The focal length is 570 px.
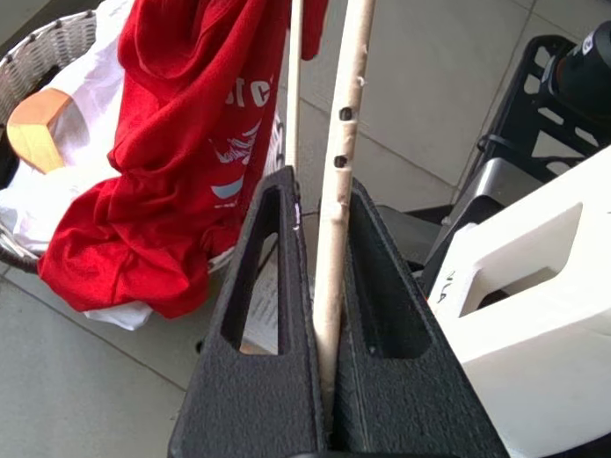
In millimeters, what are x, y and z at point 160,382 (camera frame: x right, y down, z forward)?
(-234, 247, 906)

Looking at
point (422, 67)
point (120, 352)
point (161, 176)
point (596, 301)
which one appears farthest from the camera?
point (422, 67)

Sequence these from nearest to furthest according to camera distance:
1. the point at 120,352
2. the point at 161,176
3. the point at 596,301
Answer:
1. the point at 596,301
2. the point at 161,176
3. the point at 120,352

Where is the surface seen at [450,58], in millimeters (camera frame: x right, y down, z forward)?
(341, -405, 1366)

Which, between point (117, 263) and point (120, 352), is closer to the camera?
point (117, 263)

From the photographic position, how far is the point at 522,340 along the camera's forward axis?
370mm

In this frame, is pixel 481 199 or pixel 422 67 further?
pixel 422 67

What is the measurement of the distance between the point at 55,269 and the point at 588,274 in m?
0.475

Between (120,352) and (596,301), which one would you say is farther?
(120,352)

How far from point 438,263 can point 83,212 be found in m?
0.377

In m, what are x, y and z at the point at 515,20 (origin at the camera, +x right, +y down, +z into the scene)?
(0.527, -0.526, 1.461)

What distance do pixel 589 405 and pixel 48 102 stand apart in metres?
0.623

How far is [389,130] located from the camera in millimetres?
1243

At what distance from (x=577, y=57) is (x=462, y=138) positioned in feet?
2.083

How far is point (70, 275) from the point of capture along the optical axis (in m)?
0.570

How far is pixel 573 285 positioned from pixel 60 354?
2.579 ft

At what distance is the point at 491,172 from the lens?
0.614 meters

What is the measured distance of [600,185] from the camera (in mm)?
384

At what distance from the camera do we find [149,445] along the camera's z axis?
863 mm

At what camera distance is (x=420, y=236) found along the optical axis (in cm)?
83.2

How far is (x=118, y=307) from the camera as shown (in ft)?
1.909

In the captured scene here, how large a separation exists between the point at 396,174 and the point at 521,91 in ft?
1.721

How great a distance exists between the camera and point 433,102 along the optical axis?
130.4 cm
